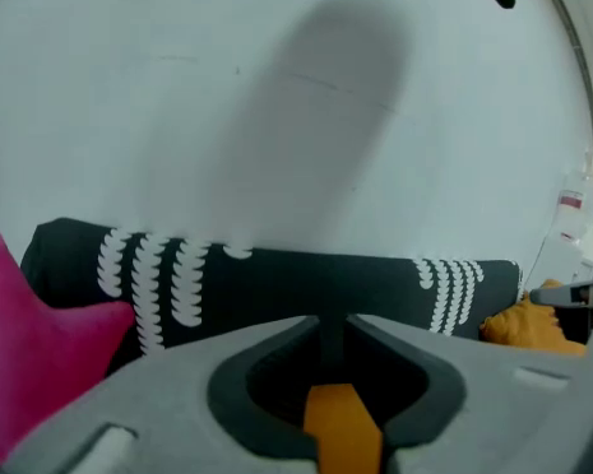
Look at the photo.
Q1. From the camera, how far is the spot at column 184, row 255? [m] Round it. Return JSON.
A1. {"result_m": 0.28}

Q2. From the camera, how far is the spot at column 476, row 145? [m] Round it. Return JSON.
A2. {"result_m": 0.32}

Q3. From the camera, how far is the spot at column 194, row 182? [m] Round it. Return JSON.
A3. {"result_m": 0.28}

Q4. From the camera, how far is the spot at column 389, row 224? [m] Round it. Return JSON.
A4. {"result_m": 0.36}

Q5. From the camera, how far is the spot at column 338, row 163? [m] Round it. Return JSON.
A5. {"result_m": 0.31}

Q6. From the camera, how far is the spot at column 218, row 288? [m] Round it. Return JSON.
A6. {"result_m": 0.28}

